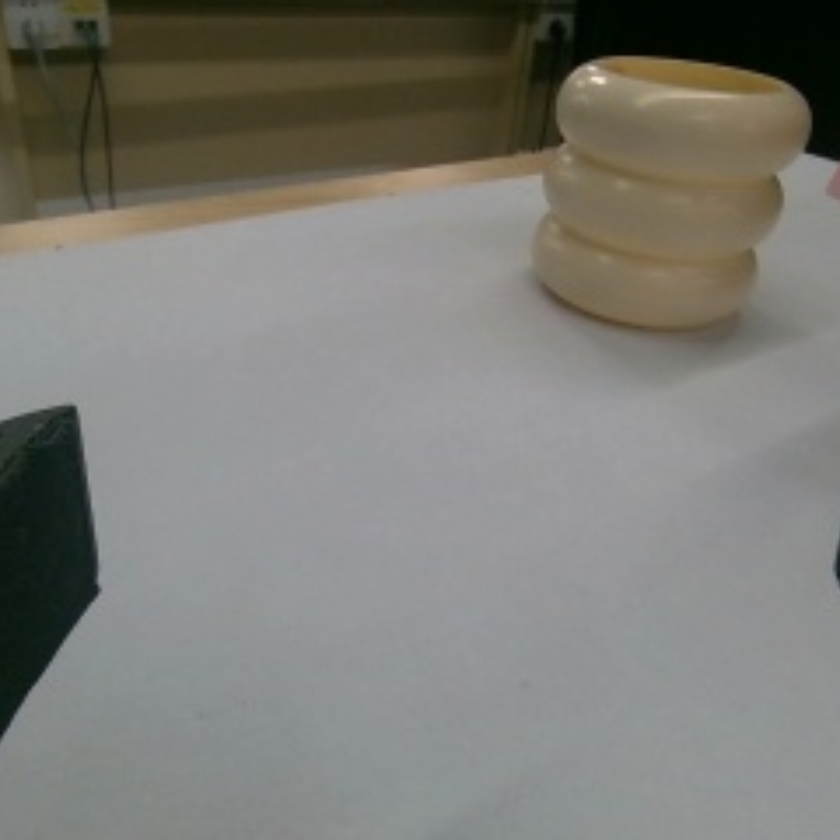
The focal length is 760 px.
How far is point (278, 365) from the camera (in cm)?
29.3
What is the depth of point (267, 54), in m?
1.494
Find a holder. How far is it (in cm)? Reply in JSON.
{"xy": [666, 194], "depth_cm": 30.5}
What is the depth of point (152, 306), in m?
0.328
